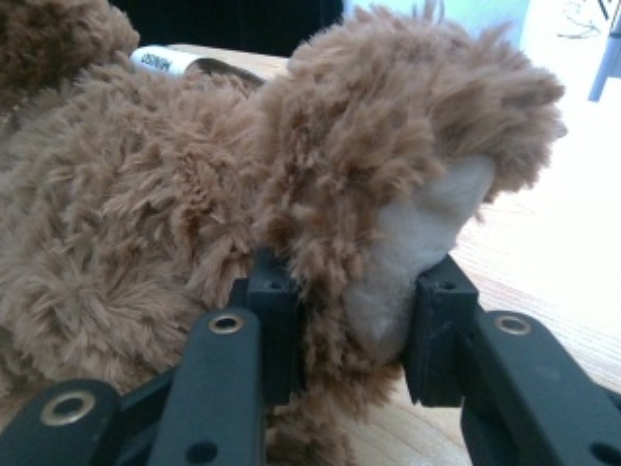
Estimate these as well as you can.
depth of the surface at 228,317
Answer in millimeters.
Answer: Its depth is about 70 millimeters.
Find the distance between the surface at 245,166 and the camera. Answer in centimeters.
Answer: It's 9.1 centimeters away.
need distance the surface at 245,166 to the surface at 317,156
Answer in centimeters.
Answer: Somewhere around 2.1 centimeters.
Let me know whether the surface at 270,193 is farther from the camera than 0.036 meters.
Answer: yes
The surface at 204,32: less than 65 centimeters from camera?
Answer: no
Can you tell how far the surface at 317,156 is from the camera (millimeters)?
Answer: About 76 millimeters.
